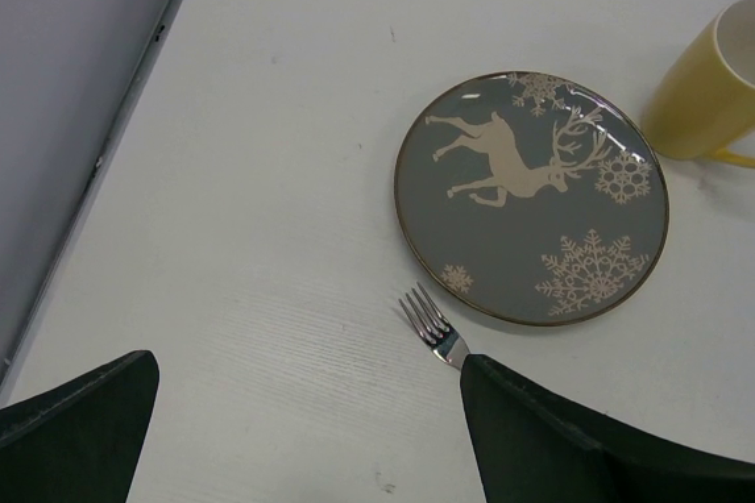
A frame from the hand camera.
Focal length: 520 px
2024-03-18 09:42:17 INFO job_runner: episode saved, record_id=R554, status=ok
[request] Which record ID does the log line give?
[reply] The record ID is R554.
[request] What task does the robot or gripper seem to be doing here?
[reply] Picking up or placing tableware
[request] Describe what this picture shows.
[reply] A dark two-fingered gripper is over a white table holding a fork, a grey plate decorated with a reindeer and snowflakes, and a yellow mug.
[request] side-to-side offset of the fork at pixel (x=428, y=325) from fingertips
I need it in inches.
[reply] 3.1 inches right
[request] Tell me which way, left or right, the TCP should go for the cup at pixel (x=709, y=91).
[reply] Right
